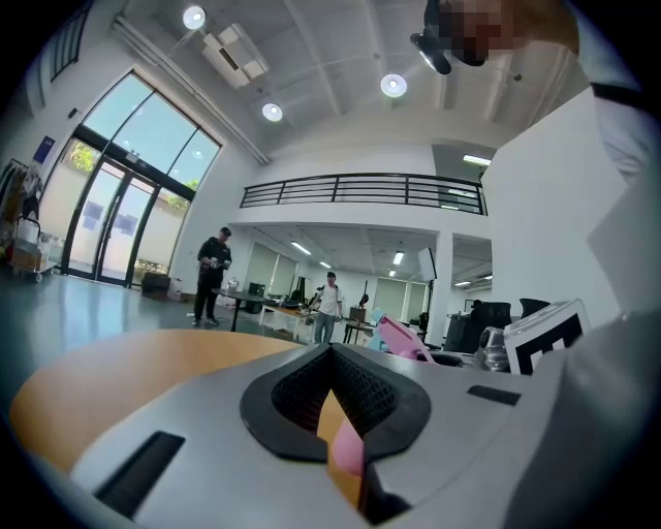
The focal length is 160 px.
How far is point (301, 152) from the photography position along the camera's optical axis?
3.618 m

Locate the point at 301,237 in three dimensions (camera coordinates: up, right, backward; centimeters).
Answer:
(80.7, -85.6, -432.7)

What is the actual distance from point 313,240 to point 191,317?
11.102ft

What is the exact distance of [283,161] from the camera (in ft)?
12.263

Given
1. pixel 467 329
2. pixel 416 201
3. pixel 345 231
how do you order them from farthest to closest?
pixel 345 231 > pixel 416 201 > pixel 467 329

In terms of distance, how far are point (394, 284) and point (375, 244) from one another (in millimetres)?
2706

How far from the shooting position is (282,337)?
2883 millimetres

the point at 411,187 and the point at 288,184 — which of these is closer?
the point at 411,187

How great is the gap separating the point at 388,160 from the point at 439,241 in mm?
1974

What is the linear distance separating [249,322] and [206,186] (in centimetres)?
340.3

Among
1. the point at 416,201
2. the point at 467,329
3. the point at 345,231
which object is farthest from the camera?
the point at 345,231

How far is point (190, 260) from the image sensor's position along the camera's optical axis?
2862mm

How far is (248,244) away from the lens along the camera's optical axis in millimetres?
4366

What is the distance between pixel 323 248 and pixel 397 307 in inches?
135.83

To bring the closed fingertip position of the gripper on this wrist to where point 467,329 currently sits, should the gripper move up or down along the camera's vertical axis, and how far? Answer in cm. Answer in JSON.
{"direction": "down", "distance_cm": 49.2}

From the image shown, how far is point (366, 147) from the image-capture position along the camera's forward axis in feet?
9.822

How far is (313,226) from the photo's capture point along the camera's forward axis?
3.454 meters

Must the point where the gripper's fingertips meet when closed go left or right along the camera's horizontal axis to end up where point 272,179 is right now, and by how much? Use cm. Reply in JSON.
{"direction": "left", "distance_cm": 158.5}

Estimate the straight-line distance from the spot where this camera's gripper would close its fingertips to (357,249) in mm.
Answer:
4312

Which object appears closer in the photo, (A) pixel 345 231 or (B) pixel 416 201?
(B) pixel 416 201

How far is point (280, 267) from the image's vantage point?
6025 millimetres

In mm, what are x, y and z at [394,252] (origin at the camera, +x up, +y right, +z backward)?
(339, 1646, -3914)

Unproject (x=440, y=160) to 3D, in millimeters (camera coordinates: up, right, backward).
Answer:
(2582, 2681, -2933)

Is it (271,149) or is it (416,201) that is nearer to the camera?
(416,201)

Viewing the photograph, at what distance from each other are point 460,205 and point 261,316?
4533 mm

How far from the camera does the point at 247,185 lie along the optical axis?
389.3 centimetres

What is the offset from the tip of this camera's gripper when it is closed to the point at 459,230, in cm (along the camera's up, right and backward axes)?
(58.1, 193.6, -184.5)
